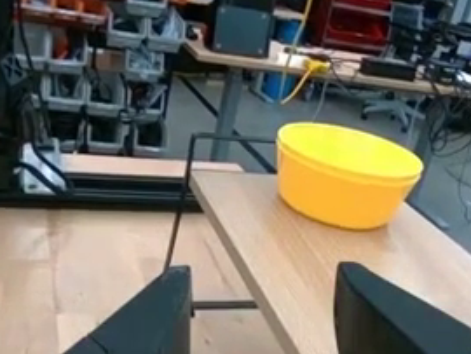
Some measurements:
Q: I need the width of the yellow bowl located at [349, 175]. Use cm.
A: Roughly 10.1 centimetres
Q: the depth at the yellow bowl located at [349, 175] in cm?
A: Roughly 41.0 centimetres
